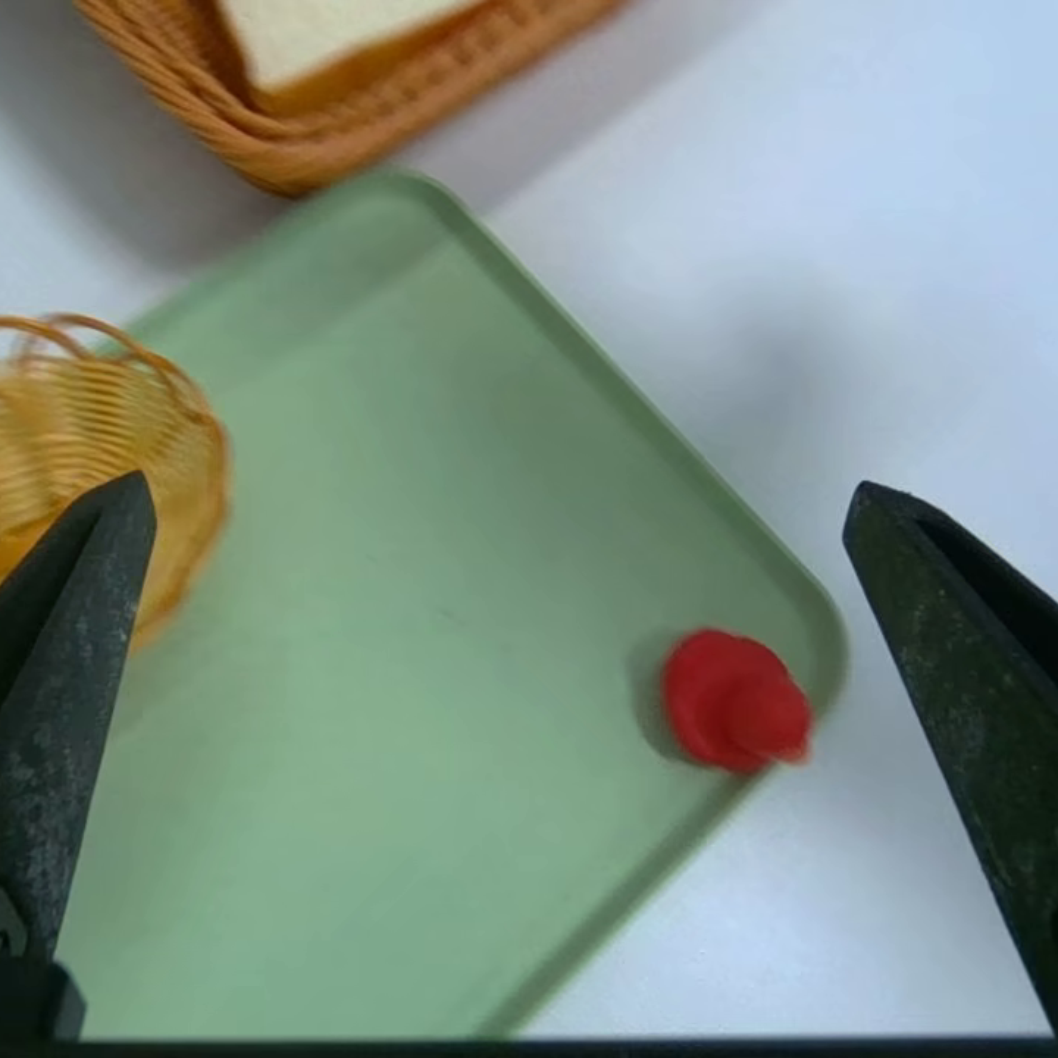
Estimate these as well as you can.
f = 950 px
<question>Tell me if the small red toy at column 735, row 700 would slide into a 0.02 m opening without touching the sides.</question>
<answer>No</answer>
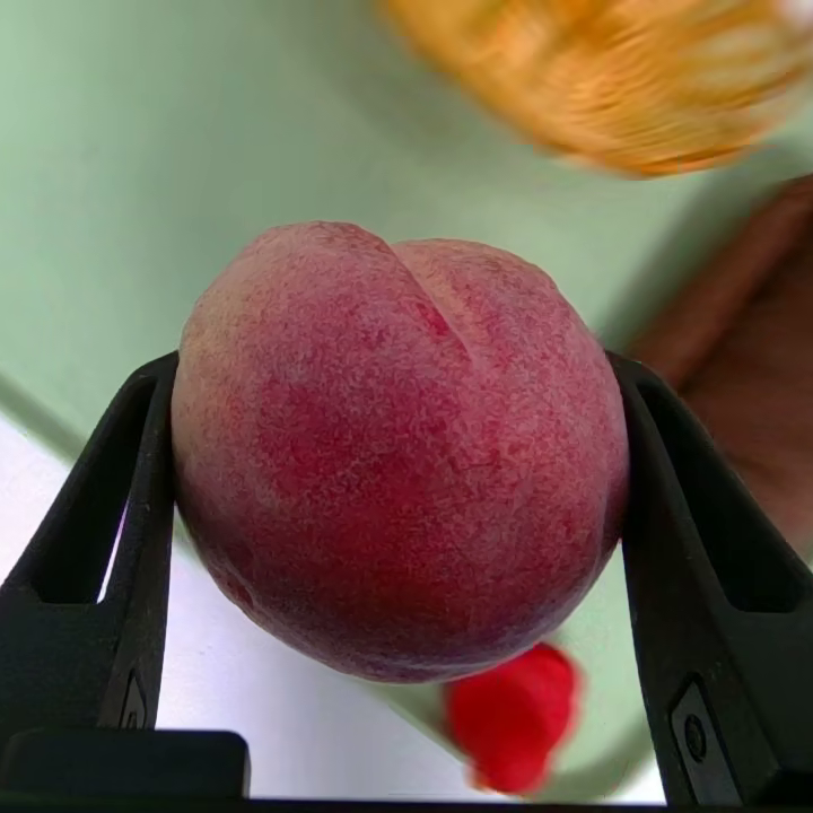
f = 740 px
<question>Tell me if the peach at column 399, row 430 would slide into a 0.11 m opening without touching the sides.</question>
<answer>Yes</answer>
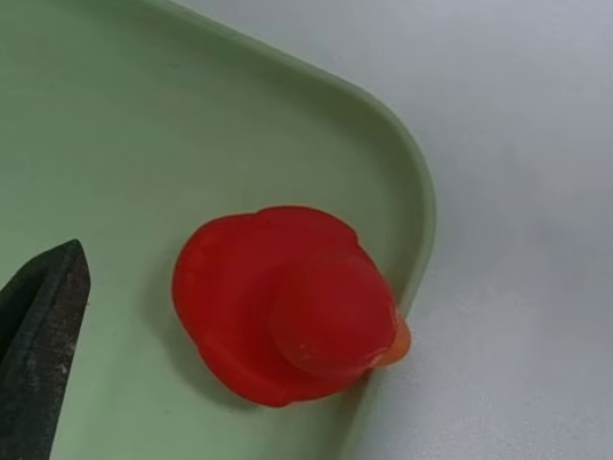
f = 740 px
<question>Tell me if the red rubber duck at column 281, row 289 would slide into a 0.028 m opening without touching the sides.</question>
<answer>No</answer>
